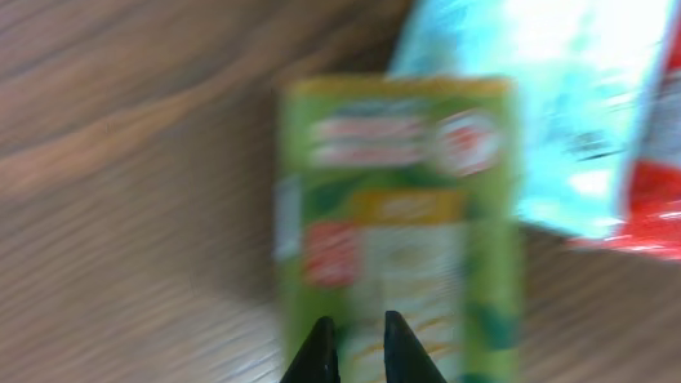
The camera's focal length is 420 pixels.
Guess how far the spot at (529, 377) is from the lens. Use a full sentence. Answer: Seen from the camera, the spot at (529, 377) lies at a depth of 0.141 m.
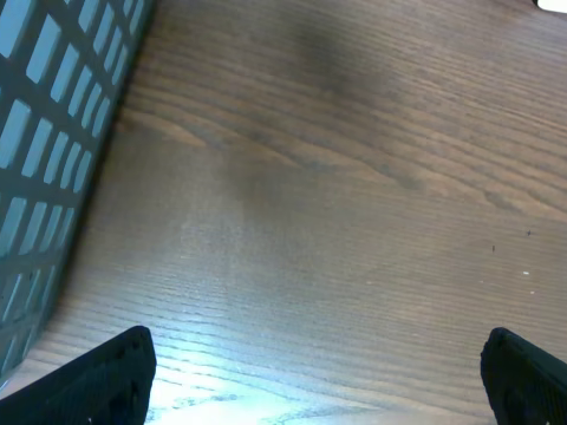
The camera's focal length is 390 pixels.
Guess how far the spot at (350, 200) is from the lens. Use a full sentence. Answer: Seen from the camera, the spot at (350, 200) lies at a depth of 0.313 m.
